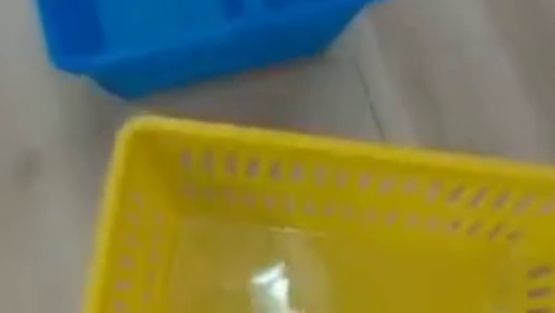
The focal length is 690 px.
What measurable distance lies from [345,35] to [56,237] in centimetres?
15.3

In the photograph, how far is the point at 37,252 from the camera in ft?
0.904

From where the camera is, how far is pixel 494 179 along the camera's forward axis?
0.224 meters

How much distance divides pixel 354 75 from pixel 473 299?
108mm

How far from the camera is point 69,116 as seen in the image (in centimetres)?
29.7

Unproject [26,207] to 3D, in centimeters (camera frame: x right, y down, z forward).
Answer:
(-10.7, 2.1, 28.2)

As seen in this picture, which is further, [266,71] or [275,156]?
[266,71]

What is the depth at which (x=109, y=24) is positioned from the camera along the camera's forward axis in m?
0.300

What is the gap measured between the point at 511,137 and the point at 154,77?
0.153m

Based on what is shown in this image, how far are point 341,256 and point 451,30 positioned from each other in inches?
4.56

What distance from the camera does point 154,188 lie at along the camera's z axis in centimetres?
24.6

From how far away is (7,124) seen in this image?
29.3cm

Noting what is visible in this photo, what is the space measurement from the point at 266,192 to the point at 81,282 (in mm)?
87

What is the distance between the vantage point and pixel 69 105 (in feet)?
0.979

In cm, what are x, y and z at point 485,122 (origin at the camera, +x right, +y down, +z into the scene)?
(8.7, -1.3, 31.0)

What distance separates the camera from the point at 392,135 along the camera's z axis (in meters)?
0.305

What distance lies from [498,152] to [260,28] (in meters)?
0.120

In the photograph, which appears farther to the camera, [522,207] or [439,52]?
[439,52]

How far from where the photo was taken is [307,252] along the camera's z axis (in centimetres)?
27.6

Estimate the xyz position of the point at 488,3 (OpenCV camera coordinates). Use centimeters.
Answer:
(9.1, -6.6, 32.7)
